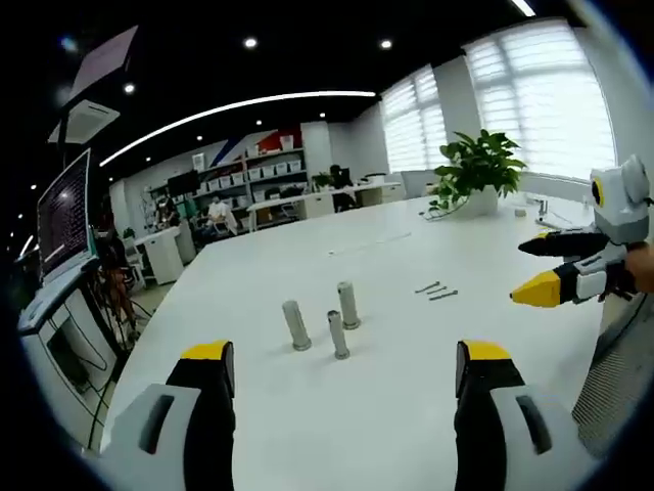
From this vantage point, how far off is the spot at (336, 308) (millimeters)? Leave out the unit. 331
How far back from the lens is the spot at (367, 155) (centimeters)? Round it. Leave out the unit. 517
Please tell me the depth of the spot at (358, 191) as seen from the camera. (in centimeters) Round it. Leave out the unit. 419
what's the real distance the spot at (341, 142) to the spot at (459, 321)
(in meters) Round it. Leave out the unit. 6.10
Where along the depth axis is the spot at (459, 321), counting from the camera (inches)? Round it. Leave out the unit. 10
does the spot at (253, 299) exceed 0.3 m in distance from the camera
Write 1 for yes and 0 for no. 1
